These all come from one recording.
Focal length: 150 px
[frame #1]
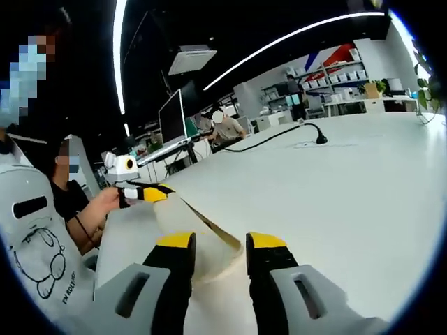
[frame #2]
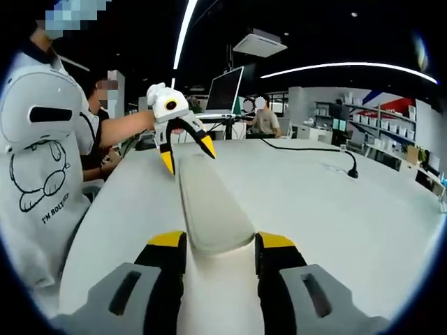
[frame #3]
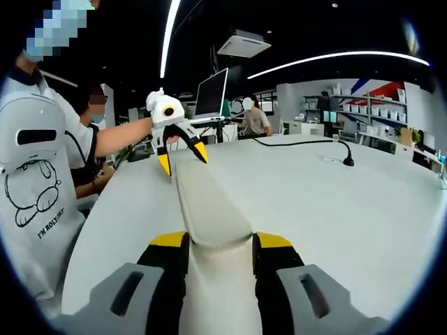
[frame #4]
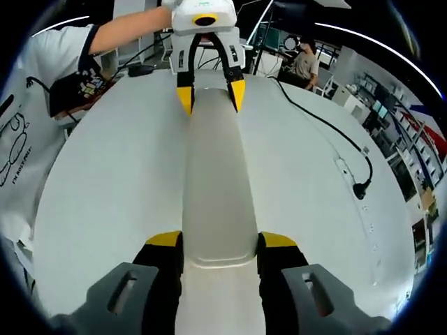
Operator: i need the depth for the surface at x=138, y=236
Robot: 0.121 m
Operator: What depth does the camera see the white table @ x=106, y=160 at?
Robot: 0.168 m
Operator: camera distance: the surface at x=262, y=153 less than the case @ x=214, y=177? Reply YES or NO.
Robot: NO
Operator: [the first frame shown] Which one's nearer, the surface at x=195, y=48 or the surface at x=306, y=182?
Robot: the surface at x=306, y=182
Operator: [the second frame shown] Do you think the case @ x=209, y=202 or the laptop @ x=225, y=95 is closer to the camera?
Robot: the case
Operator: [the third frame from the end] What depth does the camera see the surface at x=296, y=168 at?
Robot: 0.356 m
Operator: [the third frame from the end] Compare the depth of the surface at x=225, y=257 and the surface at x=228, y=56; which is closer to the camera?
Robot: the surface at x=225, y=257
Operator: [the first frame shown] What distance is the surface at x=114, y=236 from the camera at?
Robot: 0.243 m
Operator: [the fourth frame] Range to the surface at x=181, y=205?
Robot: 0.152 m
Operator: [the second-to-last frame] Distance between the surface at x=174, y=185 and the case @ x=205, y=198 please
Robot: 0.111 m
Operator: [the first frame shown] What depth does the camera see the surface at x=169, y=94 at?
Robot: 0.750 m
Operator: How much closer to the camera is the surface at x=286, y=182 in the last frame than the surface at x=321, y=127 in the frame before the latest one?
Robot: 2.863 m
